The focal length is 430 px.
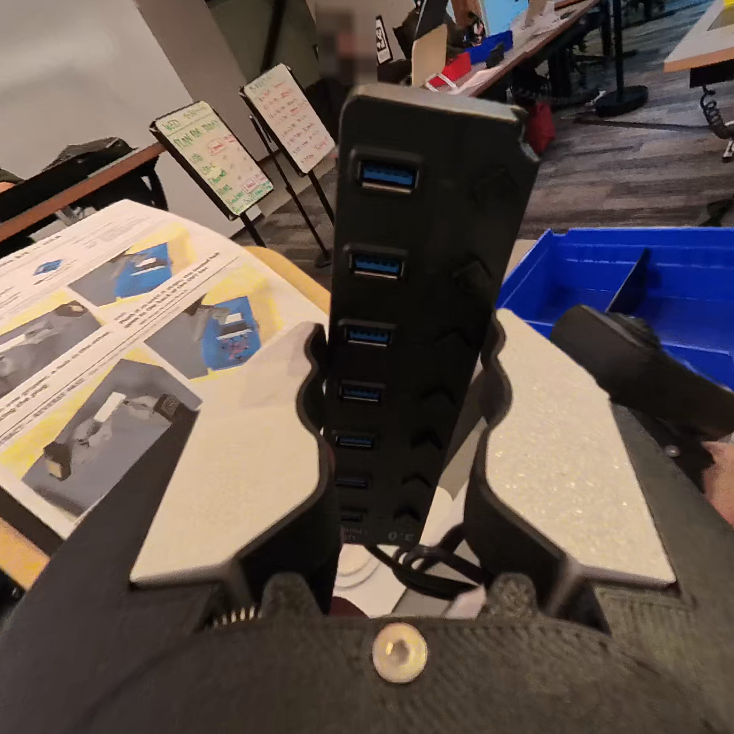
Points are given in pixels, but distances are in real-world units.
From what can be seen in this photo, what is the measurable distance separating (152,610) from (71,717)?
0.012 meters

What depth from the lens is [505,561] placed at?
0.227 ft

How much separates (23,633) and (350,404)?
89mm

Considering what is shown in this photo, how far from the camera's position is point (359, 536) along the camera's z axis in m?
0.181

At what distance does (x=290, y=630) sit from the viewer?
0.053 m

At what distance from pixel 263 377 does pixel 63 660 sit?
5.7cm

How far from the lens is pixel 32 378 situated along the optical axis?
0.388 meters

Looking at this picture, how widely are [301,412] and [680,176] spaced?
2890 mm

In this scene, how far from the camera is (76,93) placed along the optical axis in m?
3.620

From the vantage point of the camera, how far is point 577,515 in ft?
0.218

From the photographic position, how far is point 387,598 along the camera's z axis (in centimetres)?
45.3

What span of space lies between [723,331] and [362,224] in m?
0.593

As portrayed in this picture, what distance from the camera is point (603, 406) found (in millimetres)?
86

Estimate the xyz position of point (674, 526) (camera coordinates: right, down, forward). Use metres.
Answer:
(0.048, 0.025, 0.063)

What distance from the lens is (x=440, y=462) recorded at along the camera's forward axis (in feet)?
0.496

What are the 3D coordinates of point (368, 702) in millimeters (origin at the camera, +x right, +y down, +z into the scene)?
(1, 35, 46)

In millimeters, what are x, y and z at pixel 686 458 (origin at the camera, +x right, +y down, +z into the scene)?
(148, 42, 187)

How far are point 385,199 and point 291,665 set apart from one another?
0.086m
